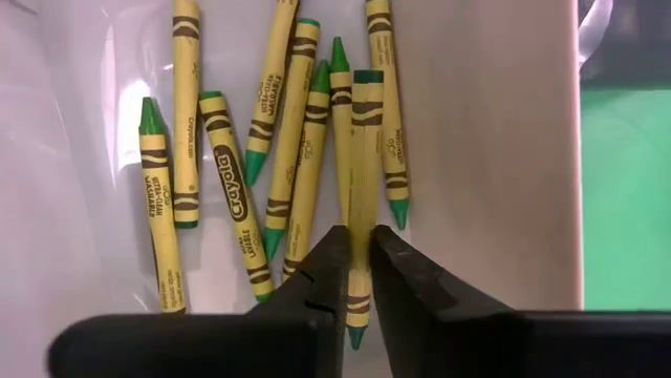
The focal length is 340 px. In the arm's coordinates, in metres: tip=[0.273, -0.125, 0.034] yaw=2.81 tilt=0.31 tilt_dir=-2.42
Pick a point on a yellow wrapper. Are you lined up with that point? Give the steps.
Yellow wrapper: pixel (365, 200)
Where the gripper would land: (345, 224)
Offset right in the picture ≈ -0.002 m
Offset up in the picture ≈ 0.016 m
Picture right, in the arm's axes = (cos(yaw), sin(yaw)) = (cos(2.81), sin(2.81)) = (-0.946, 0.326)
Picture up, in the arm's axes = (-sin(yaw), cos(yaw)) = (-0.326, -0.946)
Move = offset right * picture right + offset up * picture up = -0.002 * (-0.946, 0.326) + 0.016 * (-0.326, -0.946) = (-0.003, -0.016) m
New position = tip + move = (0.273, -0.125) + (-0.003, -0.016) = (0.270, -0.141) m
Length of the move = sqrt((-0.003)^2 + (-0.016)^2) = 0.016 m
Lined up (within 0.02 m)? 0.016 < 0.02, so yes
